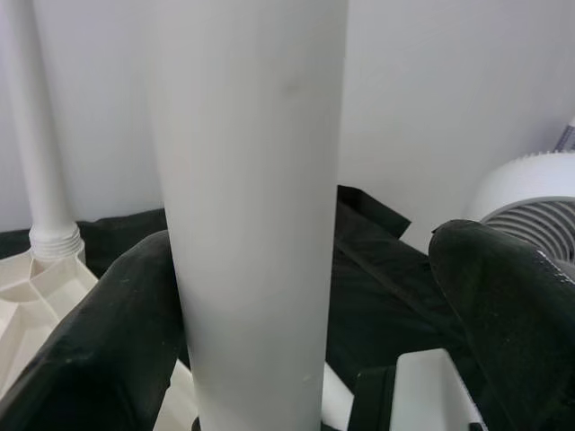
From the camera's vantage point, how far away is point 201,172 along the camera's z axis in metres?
0.062

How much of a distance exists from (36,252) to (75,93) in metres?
0.198

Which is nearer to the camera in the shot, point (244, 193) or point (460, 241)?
point (244, 193)

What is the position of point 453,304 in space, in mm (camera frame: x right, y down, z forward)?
(41, 22, 90)

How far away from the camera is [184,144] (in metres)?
0.062

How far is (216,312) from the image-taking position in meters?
0.072

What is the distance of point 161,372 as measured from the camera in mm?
69

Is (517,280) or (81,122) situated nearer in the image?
(517,280)

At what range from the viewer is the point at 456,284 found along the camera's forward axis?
0.085 metres

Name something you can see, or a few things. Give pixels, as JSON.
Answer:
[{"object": "white fan", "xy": [530, 198]}]

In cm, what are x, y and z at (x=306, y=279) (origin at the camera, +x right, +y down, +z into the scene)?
(0.4, 1.3, 7.0)

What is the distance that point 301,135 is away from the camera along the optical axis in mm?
60

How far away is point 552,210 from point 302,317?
1.649ft

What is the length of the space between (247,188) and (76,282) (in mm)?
370

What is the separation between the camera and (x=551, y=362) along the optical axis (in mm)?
60

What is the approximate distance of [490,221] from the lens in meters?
0.514

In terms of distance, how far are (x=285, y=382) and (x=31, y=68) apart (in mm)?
344

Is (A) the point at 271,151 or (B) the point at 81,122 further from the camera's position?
(B) the point at 81,122
